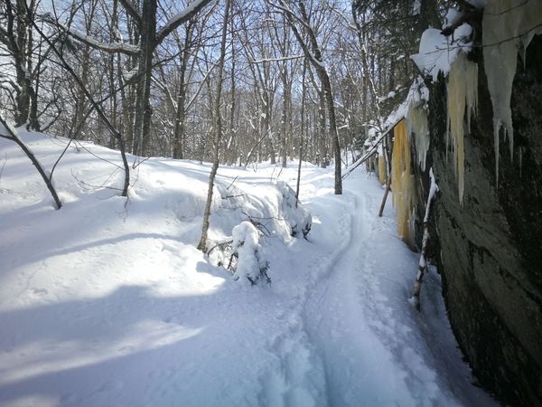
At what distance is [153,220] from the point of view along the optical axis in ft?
14.1

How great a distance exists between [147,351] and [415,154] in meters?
6.02

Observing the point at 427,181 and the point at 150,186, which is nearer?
the point at 150,186

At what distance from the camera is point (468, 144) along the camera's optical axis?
10.2ft

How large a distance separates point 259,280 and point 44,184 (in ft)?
11.0

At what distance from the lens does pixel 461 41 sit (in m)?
2.90

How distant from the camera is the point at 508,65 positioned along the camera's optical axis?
7.52 ft

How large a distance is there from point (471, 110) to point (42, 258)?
4.80m

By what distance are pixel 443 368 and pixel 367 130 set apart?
13587mm

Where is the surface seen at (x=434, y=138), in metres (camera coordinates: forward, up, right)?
(4.29, 0.96, 2.43)

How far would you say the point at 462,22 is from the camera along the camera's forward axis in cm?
280

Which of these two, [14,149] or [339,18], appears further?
[339,18]

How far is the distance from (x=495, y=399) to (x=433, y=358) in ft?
2.14

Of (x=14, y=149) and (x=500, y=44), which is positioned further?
(x=14, y=149)

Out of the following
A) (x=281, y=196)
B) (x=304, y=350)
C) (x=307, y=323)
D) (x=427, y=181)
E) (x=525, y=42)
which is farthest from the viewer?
(x=281, y=196)

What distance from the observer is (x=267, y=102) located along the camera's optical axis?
18500 millimetres

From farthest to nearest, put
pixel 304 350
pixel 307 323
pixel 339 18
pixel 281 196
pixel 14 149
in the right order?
pixel 339 18
pixel 281 196
pixel 14 149
pixel 307 323
pixel 304 350

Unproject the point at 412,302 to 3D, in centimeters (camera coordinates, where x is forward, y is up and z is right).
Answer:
(468, -160, 229)

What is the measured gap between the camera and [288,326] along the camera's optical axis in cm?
354

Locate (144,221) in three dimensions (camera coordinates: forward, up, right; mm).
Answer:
(4211, -257, -1838)

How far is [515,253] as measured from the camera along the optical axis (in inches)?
103

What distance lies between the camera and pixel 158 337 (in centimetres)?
281

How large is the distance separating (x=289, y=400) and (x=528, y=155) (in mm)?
2765
